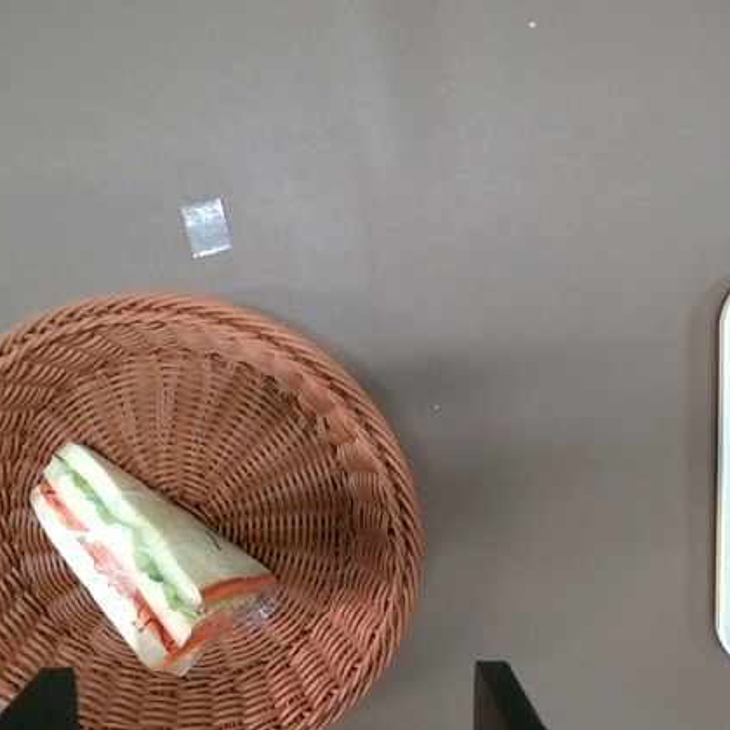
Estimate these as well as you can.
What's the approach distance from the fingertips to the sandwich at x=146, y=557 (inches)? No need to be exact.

7 in

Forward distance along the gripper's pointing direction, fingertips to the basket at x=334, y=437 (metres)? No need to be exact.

0.24 m

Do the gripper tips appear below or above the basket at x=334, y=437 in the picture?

below

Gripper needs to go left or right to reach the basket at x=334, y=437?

right

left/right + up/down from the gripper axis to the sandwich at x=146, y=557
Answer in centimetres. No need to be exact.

left by 8 cm / down by 4 cm

